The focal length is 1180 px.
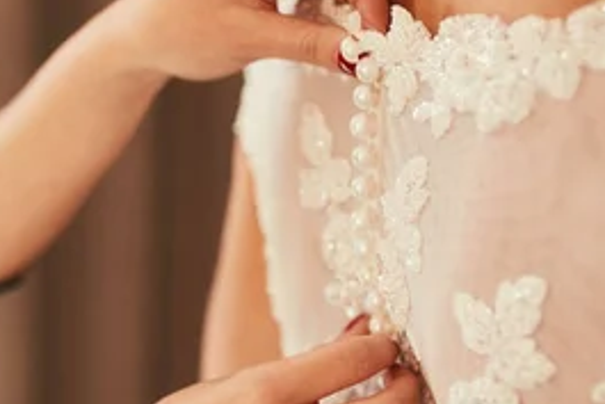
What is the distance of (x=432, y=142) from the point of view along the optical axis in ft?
2.10

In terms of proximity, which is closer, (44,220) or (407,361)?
(407,361)

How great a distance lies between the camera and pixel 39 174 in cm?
103

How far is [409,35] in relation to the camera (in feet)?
2.17

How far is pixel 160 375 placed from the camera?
140cm

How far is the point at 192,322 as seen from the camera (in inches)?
54.5

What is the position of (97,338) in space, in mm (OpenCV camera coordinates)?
(-248, 165, 1409)

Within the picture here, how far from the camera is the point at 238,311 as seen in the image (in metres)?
0.92

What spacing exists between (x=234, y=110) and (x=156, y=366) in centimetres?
34

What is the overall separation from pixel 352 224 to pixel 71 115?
1.09 ft

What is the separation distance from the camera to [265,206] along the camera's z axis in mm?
845

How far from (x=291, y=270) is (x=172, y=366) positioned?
23.3 inches

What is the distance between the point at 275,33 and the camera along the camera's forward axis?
76 cm

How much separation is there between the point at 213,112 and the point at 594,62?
0.76 meters

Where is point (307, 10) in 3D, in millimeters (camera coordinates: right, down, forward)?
(2, -124, 780)

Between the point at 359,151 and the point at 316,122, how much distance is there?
69 millimetres

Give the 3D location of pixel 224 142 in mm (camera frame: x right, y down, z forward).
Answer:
(-86, -65, 1307)

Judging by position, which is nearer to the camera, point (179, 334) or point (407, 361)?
point (407, 361)

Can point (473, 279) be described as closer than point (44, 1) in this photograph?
Yes

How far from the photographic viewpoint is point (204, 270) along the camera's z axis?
137cm

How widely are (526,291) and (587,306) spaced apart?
0.03m

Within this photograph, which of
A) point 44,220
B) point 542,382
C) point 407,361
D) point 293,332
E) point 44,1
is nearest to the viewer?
point 542,382

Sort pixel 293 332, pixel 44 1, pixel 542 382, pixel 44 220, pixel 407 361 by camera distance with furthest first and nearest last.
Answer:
pixel 44 1
pixel 44 220
pixel 293 332
pixel 407 361
pixel 542 382
